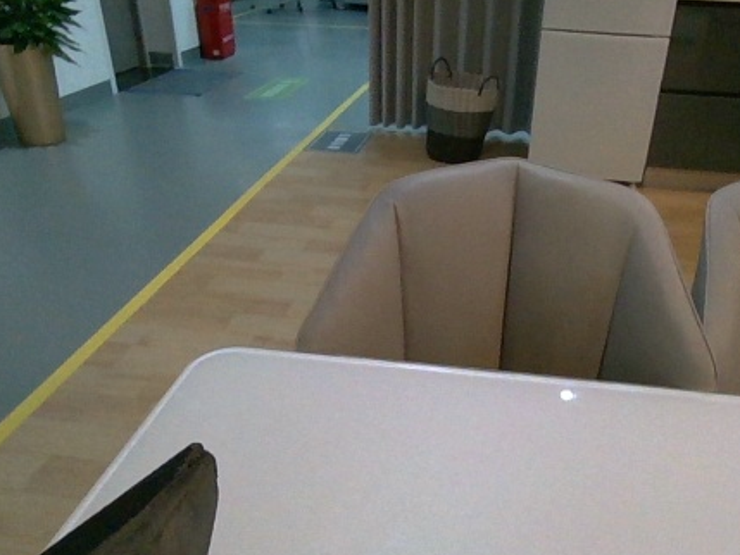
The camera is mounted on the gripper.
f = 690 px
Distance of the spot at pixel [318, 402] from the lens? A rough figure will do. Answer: 73 cm.
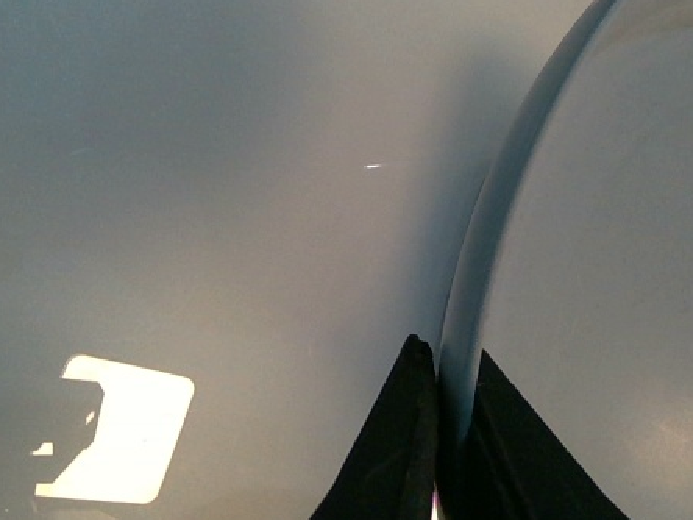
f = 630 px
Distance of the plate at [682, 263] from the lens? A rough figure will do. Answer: 14 cm.
